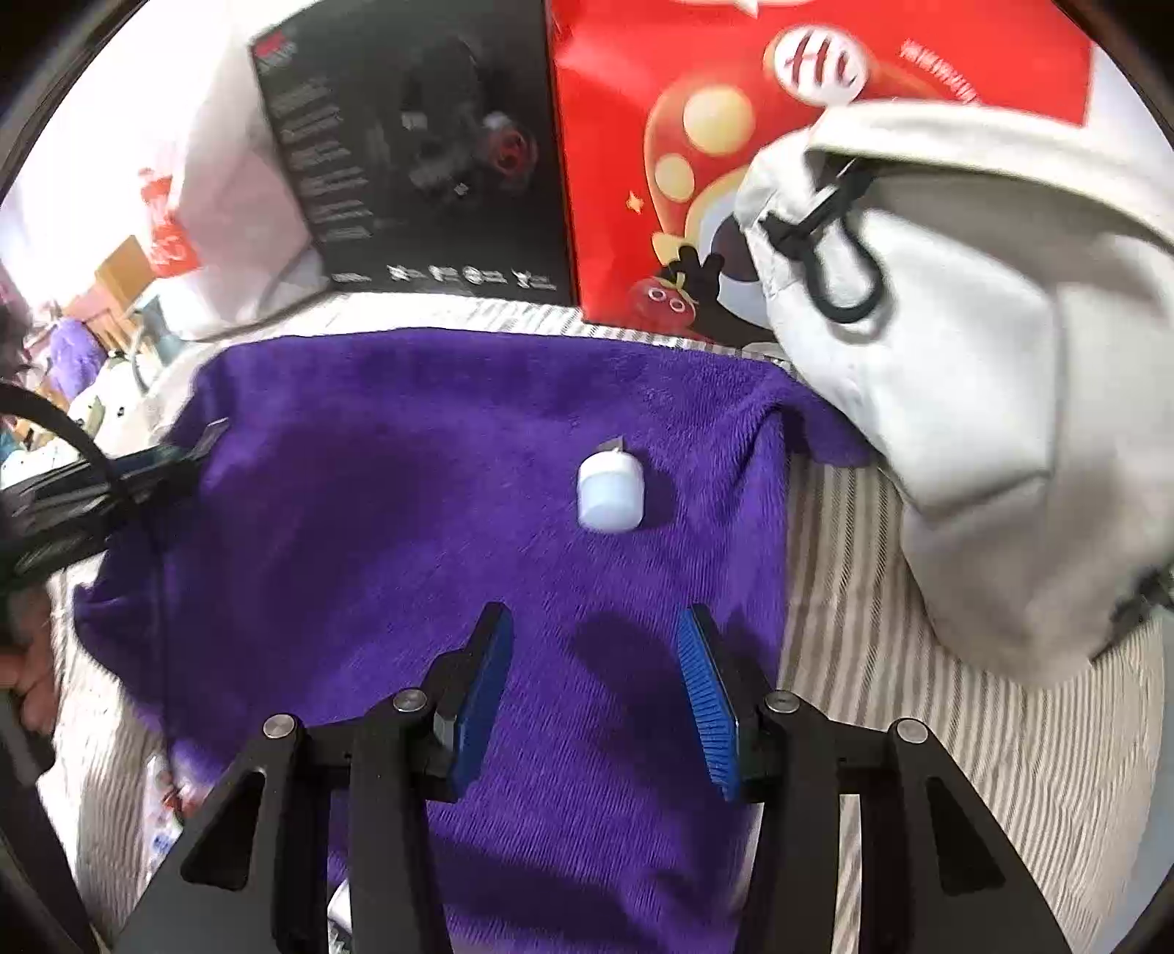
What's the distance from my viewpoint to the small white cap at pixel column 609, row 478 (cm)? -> 15.4 cm
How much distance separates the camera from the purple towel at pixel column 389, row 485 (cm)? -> 18.5 cm
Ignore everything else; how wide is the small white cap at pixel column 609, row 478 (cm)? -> 2.3 cm
